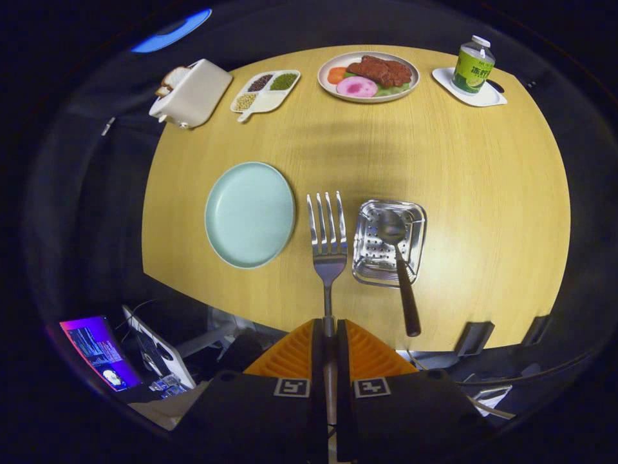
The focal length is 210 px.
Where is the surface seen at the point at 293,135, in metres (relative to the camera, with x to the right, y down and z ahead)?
(-0.034, -0.206, 0.357)

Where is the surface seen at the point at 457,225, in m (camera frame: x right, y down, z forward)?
(0.222, -0.014, 0.262)

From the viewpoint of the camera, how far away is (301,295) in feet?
1.16

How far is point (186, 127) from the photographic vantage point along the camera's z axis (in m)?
0.44

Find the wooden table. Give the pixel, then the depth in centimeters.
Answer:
[481, 193], 24.4 centimeters

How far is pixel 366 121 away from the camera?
31.0cm

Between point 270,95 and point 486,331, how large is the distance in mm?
672

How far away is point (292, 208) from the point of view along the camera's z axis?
1.070 ft

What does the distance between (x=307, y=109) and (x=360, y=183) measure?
8.29 inches

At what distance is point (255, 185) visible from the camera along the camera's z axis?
0.37 meters

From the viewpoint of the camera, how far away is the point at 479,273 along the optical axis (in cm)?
24.6

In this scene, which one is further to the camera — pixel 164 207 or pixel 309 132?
pixel 164 207

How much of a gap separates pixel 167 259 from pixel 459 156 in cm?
72.5

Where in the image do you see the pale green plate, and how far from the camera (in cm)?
[250,214], 38.0 cm

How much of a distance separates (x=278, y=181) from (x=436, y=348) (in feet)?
1.45

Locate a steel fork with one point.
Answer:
(327, 238)

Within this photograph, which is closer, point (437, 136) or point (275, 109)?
point (437, 136)

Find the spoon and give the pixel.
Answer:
[401,270]

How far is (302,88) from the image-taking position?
0.35m

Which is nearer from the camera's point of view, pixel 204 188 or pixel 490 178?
pixel 490 178

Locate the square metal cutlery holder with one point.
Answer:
[389,241]

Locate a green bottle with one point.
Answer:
(472, 64)

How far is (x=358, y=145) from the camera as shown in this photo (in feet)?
1.04
